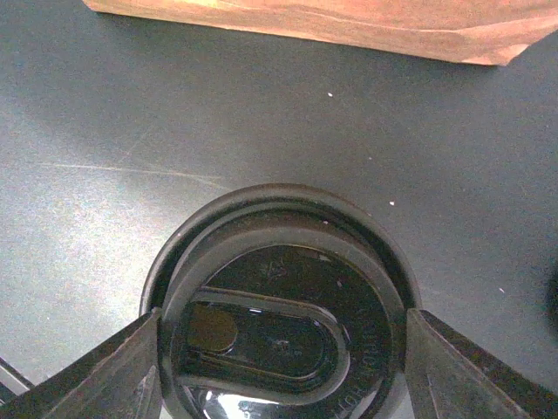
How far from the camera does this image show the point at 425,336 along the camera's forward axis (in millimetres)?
77

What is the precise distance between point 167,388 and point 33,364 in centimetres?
19.2

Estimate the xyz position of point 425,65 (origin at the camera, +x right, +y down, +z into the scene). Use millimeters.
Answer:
(95, -92, 214)

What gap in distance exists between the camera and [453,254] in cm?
21.9

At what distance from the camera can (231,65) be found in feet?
0.698

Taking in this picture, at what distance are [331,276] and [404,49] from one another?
6.70 inches

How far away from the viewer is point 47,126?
0.698ft

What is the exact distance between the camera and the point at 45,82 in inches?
8.33

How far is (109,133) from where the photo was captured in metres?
0.213

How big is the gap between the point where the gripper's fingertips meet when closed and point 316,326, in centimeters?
1.0

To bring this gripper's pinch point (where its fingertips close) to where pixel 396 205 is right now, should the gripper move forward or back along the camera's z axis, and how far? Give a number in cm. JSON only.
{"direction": "forward", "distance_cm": 12.2}

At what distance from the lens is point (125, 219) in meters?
0.216

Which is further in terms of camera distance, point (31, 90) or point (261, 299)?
point (31, 90)

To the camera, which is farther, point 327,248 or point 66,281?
point 66,281

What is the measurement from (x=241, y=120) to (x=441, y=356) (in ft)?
0.582

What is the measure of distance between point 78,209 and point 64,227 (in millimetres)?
14

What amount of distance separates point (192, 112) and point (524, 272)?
238mm

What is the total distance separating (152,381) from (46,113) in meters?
0.207

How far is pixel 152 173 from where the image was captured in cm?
21.5

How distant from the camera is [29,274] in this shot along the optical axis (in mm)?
216

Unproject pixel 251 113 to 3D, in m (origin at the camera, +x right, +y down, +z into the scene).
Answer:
(-0.015, -0.061, 0.214)

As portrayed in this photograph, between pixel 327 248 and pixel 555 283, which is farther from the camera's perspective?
pixel 555 283

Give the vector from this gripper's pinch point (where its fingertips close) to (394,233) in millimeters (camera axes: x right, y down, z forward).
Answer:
(73, -19, 123)

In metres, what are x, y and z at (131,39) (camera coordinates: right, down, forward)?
(-0.090, -0.107, 0.211)

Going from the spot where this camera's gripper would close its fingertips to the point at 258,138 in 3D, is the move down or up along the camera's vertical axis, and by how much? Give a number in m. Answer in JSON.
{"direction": "up", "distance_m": 0.079}
